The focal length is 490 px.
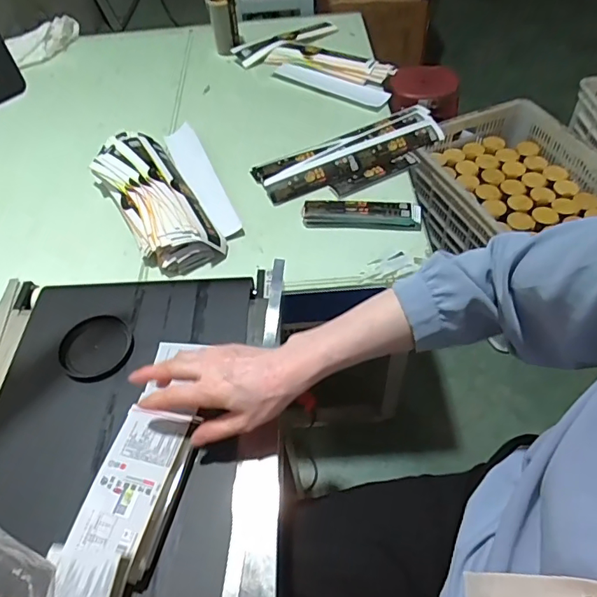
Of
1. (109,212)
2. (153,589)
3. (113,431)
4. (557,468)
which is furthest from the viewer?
(109,212)

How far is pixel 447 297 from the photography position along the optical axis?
18.47 inches

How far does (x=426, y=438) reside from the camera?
3.945 ft

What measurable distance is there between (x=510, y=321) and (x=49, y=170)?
103.5cm

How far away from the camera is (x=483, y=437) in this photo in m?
1.194

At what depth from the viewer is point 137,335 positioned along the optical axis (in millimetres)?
620

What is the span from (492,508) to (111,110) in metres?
1.129

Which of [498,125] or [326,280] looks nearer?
[326,280]

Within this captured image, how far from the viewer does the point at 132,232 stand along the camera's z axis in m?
0.837

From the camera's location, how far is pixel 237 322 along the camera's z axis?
0.637m

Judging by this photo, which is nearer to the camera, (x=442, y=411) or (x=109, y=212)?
(x=109, y=212)

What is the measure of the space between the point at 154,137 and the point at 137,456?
0.708m

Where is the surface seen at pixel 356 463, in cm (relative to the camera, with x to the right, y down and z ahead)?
(14.0, 39.6, 117.5)

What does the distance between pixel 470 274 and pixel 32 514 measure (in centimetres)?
49.0

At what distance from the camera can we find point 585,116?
55.24 inches

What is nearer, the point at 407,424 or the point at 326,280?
the point at 326,280

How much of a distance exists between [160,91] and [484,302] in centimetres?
100.7

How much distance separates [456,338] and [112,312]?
17.04 inches

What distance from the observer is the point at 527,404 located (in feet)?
3.964

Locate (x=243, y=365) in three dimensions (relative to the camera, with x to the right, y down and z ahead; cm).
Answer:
(-5.5, 6.7, 48.9)

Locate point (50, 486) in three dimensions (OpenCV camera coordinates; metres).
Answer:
(-0.258, 0.195, 0.506)

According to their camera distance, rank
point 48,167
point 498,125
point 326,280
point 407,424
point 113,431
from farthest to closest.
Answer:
1. point 498,125
2. point 407,424
3. point 48,167
4. point 326,280
5. point 113,431

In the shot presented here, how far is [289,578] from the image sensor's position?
55.6 cm
